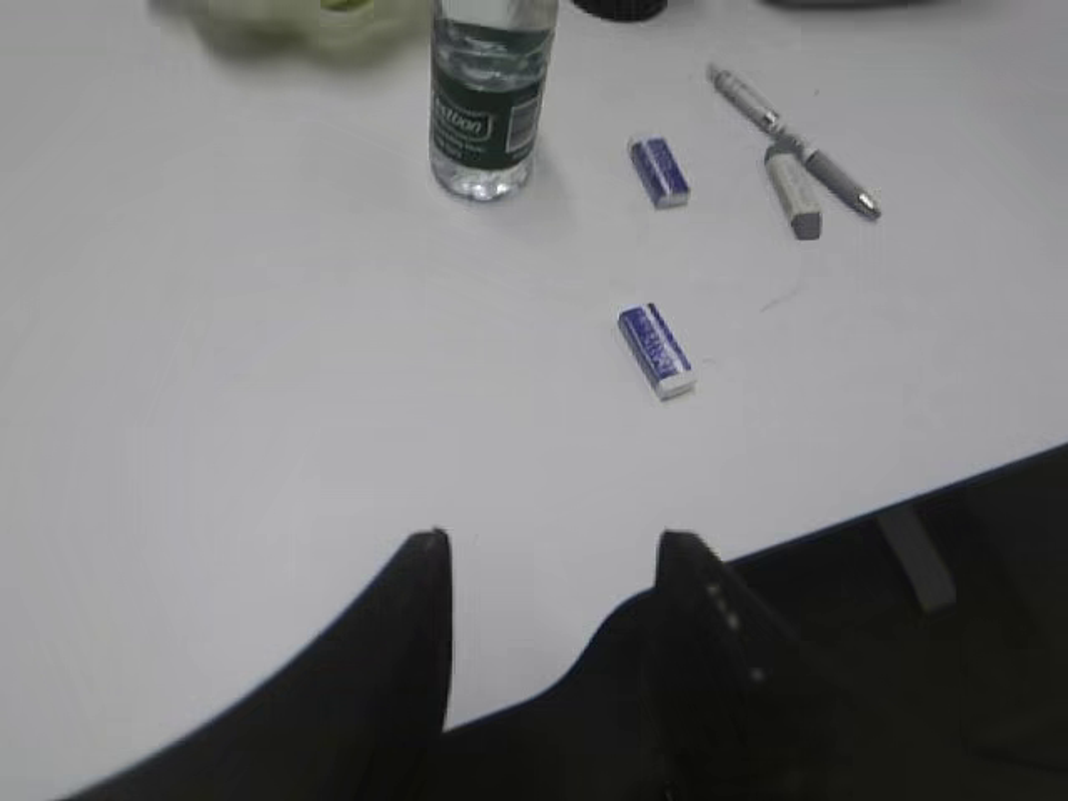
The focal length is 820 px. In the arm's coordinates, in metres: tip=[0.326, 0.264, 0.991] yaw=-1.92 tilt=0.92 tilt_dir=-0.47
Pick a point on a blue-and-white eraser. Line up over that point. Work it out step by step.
Blue-and-white eraser: at (670, 371)
Going straight down, the gripper lands at: (449, 759)
Offset right in the picture ~ 0.098 m
Offset up in the picture ~ 0.174 m
Picture right, in the arm's axes = (cos(yaw), sin(yaw)) = (cos(-1.92), sin(-1.92)) = (-0.342, -0.940)
Picture up, in the arm's axes = (-sin(yaw), cos(yaw)) = (0.940, -0.342)
Move = offset right * picture right + offset up * picture up = 0.098 * (-0.342, -0.940) + 0.174 * (0.940, -0.342) = (0.130, -0.152) m
Goal = tip + move = (0.326, 0.264) + (0.130, -0.152) = (0.456, 0.112) m
Length of the move = sqrt(0.130**2 + (-0.152)**2) = 0.200 m
Lined up already (within 0.02 m)? 0.200 >= 0.02, so no
